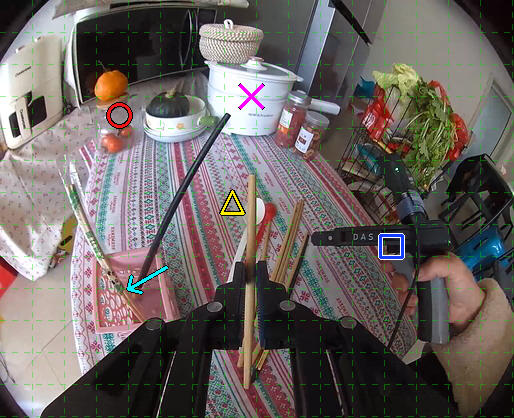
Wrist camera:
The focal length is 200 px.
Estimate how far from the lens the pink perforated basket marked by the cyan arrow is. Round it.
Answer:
0.18 metres
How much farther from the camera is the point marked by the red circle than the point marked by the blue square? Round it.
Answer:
0.17 metres
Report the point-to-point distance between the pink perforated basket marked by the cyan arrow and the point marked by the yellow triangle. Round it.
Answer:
0.23 metres
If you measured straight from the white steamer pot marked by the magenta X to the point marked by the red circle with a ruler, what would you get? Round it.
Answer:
0.32 metres
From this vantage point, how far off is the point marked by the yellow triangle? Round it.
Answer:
0.36 metres
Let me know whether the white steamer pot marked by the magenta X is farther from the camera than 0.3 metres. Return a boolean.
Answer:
True
